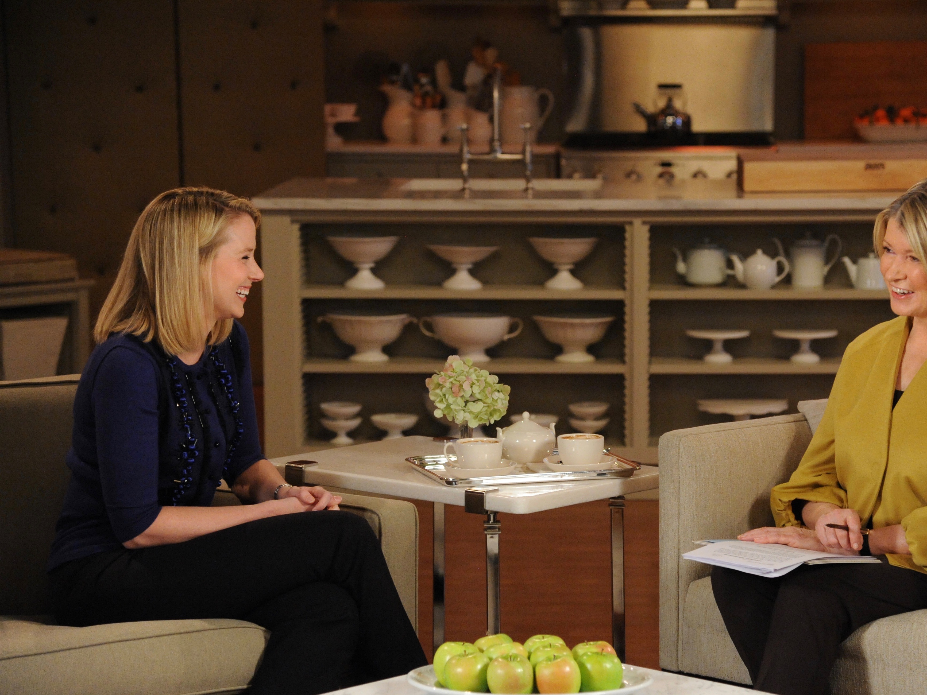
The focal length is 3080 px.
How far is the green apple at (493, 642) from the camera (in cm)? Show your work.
Edge pixels: (475, 646), (509, 635)
Real size ~ 6.2 cm
Size in the image = sqrt((509 - 475)**2 + (646 - 635)**2) = 36 px
Depth = focal length * real size / size in the image = 3080 * 6.2 / 36 = 530.4 cm
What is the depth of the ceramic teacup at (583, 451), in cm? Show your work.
Edge pixels: (558, 448), (603, 448)
Real size ~ 9.8 cm
Size in the image = 603 - 558 = 45 px
Depth = focal length * real size / size in the image = 3080 * 9.8 / 45 = 670.8 cm
